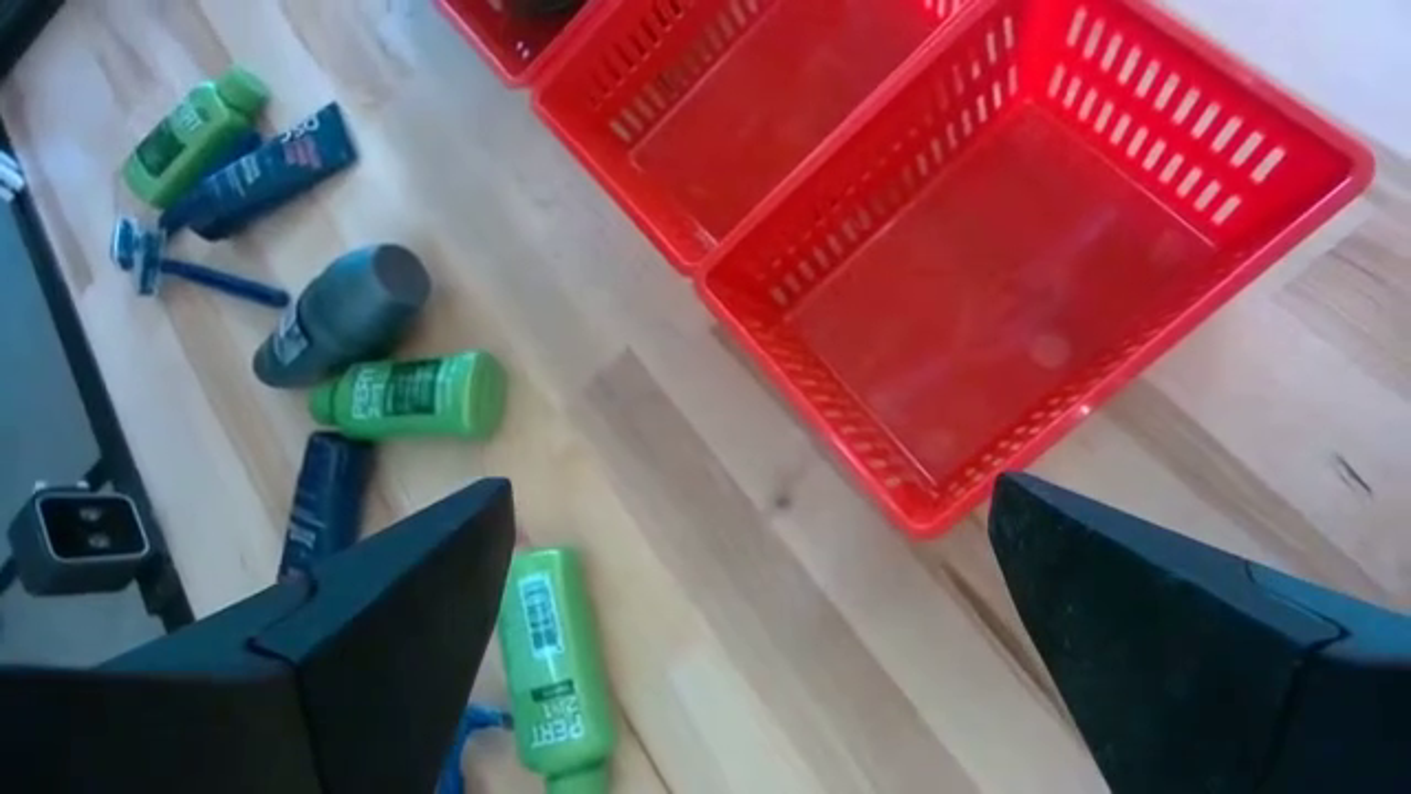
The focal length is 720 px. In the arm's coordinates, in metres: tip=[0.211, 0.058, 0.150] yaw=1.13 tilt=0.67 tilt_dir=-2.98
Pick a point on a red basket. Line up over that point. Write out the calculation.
Red basket: pixel (1074, 175)
Going straight down, the gripper lands at: (890, 522)
Error right in the picture ~ 0.059 m
Error up in the picture ~ 0.123 m
Picture right, in the arm's axes = (cos(yaw), sin(yaw)) = (cos(1.13), sin(1.13)) = (0.427, 0.904)
Picture up, in the arm's axes = (-sin(yaw), cos(yaw)) = (-0.904, 0.427)
Move = error right * picture right + error up * picture up = 0.059 * (0.427, 0.904) + 0.123 * (-0.904, 0.427) = (-0.086, 0.106) m
Goal = tip + move = (0.211, 0.058) + (-0.086, 0.106) = (0.125, 0.164) m
Distance to move = sqrt((-0.086)**2 + 0.106**2) = 0.136 m
Lined up to begin with (within 0.02 m)? 0.136 >= 0.02, so no
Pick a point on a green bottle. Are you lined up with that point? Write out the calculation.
Green bottle: pixel (561, 704)
Going straight down, the gripper lands at: (890, 522)
Error right in the picture ~ -0.126 m
Error up in the picture ~ -0.066 m
Picture right, in the arm's axes = (cos(yaw), sin(yaw)) = (cos(1.13), sin(1.13)) = (0.427, 0.904)
Picture up, in the arm's axes = (-sin(yaw), cos(yaw)) = (-0.904, 0.427)
Move = error right * picture right + error up * picture up = -0.126 * (0.427, 0.904) + (-0.066) * (-0.904, 0.427) = (0.006, -0.142) m
Goal = tip + move = (0.211, 0.058) + (0.006, -0.142) = (0.217, -0.084) m
Distance to move = sqrt(0.006**2 + (-0.142)**2) = 0.142 m
Lined up (within 0.02 m)? 0.142 >= 0.02, so no
